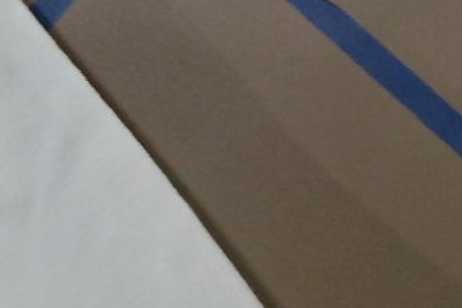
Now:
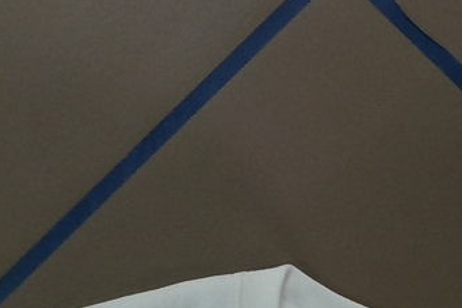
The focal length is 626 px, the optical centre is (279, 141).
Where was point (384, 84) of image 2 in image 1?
[246, 72]
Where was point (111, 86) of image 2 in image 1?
out of view
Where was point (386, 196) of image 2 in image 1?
[258, 252]
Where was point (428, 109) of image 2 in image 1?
[319, 108]
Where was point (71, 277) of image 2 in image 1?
out of view
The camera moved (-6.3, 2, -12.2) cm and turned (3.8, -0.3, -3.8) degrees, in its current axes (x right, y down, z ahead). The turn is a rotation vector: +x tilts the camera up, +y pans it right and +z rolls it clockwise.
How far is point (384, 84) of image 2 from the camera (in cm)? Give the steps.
Same point in image 1: (246, 72)
Lens distortion: small
Without the rotation = (246, 72) rotated by (-3.8, 0.3, 3.8) degrees = (253, 112)
Parallax in x = 253 - 384 = -131 px
Pixels from centre = 253 - 279 = -26 px
Depth = (focal length · move right - pixels from centre · move ahead) / parallax = (626 · (-6.3) - (-26) · (-12.2)) / (-131) = (-3943.8 - 317.2) / (-131) = -4261 / (-131) = 32.5 cm
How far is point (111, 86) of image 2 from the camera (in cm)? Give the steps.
Same point in image 1: out of view, so can't triangulate
Depth ≈ 33.0 cm
